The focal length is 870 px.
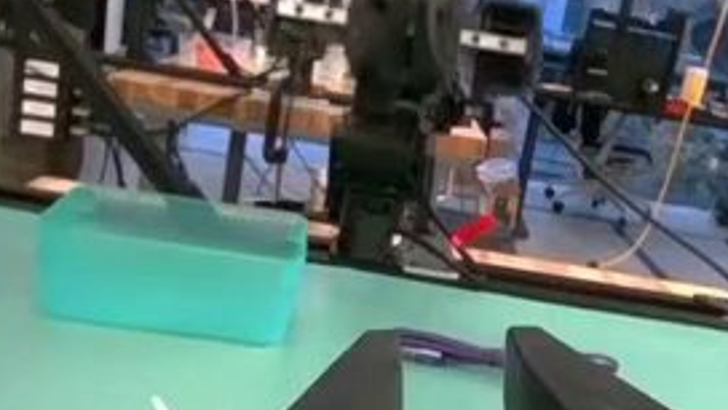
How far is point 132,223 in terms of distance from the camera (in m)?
0.680

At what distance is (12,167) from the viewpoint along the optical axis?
81.6 centimetres

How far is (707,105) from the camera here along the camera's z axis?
3921 mm

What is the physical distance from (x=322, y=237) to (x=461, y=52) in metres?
0.279

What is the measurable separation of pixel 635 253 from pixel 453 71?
3.410 metres

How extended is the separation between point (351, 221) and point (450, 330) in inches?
6.00

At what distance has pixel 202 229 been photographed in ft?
2.306

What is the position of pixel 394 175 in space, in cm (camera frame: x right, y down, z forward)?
(2.7, -2.6, 76.2)

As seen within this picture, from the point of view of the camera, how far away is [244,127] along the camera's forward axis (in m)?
1.717

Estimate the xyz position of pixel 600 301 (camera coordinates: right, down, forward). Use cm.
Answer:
(21.9, 8.9, 79.7)

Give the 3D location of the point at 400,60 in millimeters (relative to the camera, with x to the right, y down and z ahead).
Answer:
(24, -95, 577)

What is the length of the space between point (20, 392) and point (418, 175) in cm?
38.5

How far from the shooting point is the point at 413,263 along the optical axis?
80.4 cm

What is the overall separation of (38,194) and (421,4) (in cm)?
44.5

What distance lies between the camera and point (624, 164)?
4.347m

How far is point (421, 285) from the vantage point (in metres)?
0.769

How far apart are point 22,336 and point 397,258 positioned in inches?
13.34

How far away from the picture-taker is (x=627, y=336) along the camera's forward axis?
28.37 inches
